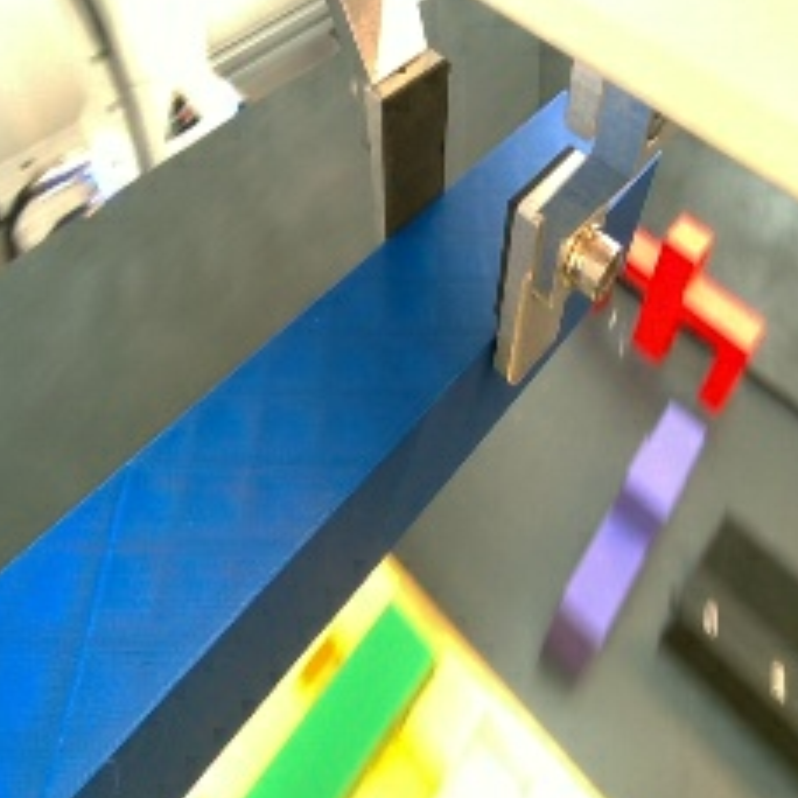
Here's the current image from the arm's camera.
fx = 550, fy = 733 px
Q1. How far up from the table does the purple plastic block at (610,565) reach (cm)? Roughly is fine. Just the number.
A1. 10

